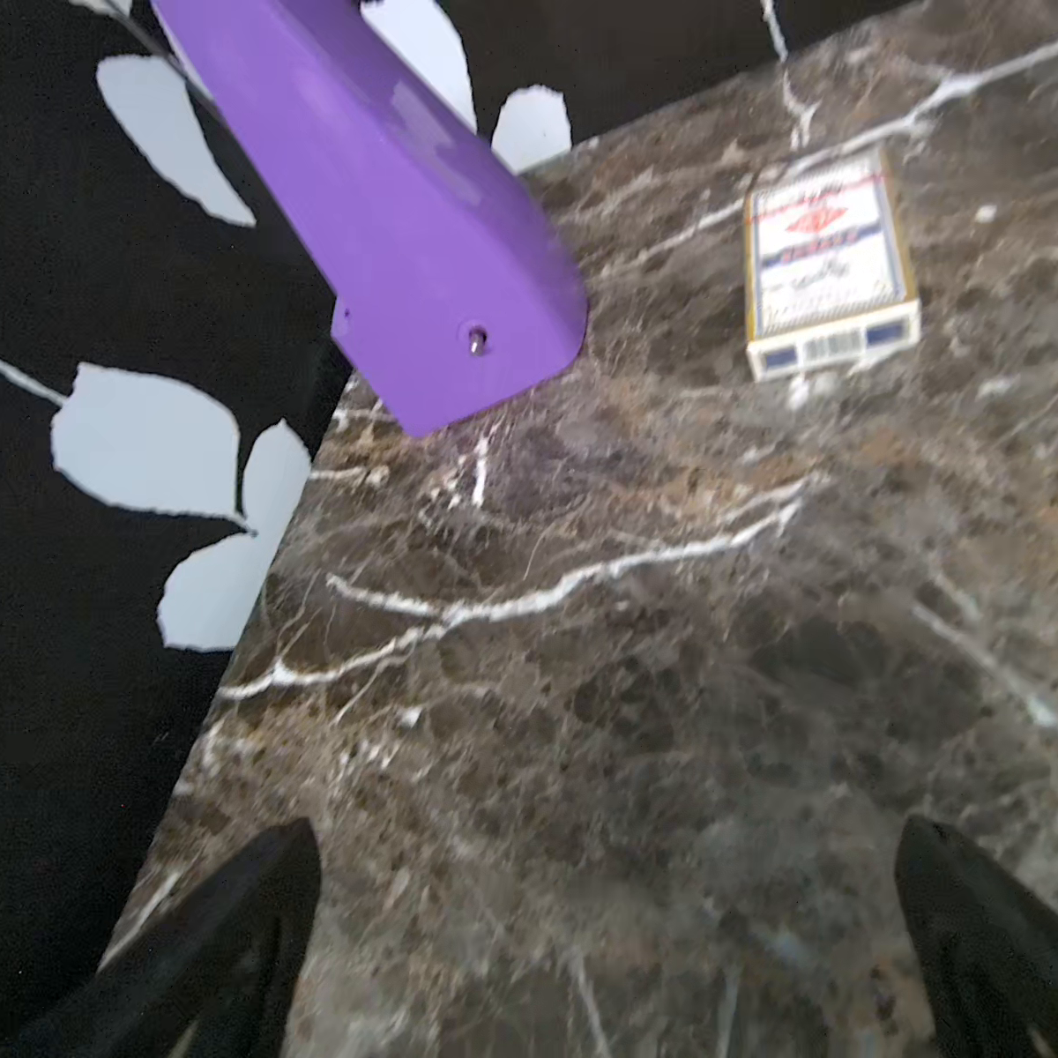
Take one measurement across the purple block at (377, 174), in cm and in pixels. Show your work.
Physical size ≈ 7.7 cm
Edges: (291, 222), (467, 125)
Size in the image = sqrt((467 - 291)^2 + (222 - 125)^2) = 201 px
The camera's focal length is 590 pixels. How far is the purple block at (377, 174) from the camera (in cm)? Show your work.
Depth = focal length * physical size / size in the image = 590 * 7.7 / 201 = 22.6 cm
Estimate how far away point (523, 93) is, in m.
0.385
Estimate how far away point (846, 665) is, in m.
0.173
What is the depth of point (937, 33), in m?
0.303
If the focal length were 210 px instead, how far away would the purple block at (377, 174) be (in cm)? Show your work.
Depth = focal length * physical size / size in the image = 210 * 7.7 / 201 = 8.0 cm
